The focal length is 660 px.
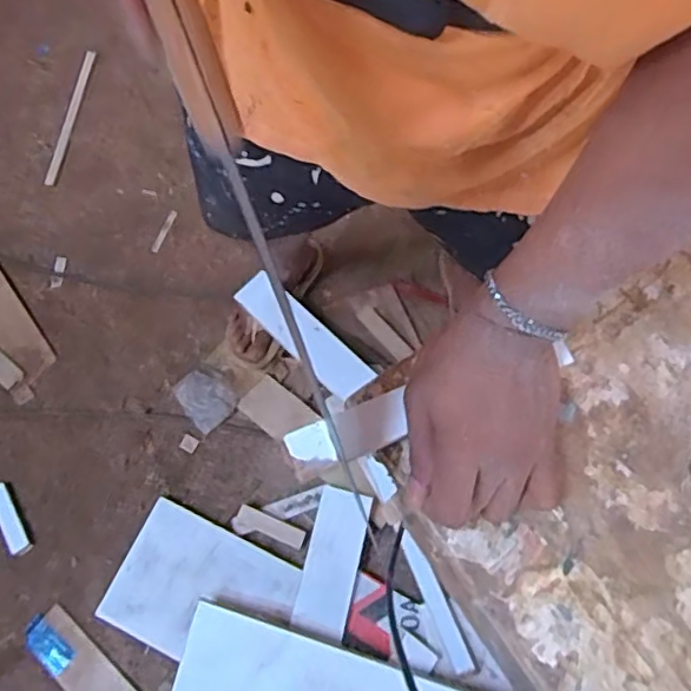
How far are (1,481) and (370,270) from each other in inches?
30.12

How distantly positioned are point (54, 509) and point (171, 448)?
0.215 meters

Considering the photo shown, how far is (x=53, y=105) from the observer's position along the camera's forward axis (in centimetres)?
141.1

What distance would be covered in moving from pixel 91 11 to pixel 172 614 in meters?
1.298

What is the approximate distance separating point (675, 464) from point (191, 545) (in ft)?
2.862

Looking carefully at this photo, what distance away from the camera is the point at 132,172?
1.378 m

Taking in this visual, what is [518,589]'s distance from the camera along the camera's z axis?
0.418 m

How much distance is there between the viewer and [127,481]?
1.169 metres

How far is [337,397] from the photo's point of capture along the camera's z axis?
120.7 cm

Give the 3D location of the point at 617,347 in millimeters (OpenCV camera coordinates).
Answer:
(189, 0, 469)

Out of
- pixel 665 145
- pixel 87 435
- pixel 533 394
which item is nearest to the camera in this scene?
pixel 665 145

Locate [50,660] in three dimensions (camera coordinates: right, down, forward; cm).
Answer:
(-46.7, 49.3, 109.2)

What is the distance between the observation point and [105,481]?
1.169m

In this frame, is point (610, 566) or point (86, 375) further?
point (86, 375)

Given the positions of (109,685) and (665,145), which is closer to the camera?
(665,145)

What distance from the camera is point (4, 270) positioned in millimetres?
1301

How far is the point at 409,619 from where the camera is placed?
1081 mm

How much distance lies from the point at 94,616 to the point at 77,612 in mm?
46

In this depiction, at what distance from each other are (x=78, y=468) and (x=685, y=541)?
1013 mm

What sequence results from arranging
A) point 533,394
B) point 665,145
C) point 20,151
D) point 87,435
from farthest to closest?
point 20,151 → point 87,435 → point 533,394 → point 665,145

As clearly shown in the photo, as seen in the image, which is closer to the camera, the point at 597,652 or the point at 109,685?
the point at 597,652

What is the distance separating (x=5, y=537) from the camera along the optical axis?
1136mm

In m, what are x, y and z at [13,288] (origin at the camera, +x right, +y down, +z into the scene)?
(-0.657, -0.115, 1.292)
